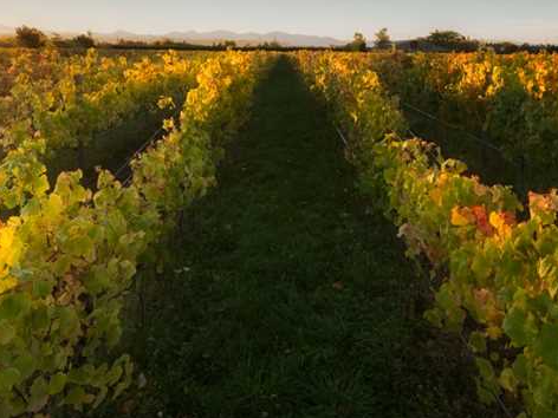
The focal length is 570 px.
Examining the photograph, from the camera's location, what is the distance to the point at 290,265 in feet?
22.2

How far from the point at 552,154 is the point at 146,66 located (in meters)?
13.0

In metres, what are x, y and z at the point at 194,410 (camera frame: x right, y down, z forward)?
(-0.63, 1.50, 4.39)

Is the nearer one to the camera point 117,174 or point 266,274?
point 266,274

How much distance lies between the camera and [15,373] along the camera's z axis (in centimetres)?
255

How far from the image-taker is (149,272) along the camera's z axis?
6482 millimetres

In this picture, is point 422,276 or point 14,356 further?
point 422,276

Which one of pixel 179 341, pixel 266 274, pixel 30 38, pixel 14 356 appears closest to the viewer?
pixel 14 356

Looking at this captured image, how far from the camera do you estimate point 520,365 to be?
3.13 m

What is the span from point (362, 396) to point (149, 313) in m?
2.30

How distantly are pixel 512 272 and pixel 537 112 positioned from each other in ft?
23.7

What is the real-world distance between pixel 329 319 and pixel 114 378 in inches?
91.4

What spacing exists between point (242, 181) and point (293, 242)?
324 centimetres

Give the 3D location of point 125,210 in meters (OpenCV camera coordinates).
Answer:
(-1.29, 0.01, 4.81)

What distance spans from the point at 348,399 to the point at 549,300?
207 centimetres

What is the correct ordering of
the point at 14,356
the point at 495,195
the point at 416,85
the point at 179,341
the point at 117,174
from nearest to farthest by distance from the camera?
1. the point at 14,356
2. the point at 495,195
3. the point at 179,341
4. the point at 117,174
5. the point at 416,85

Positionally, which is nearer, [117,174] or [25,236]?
[25,236]

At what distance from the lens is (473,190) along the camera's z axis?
177 inches

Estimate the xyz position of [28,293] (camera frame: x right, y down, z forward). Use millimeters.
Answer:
(-1266, 424, 2924)

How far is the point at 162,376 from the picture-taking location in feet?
15.6

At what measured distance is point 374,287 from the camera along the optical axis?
245 inches

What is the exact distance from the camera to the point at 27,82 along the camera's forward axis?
18.2 metres

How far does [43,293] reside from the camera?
294cm
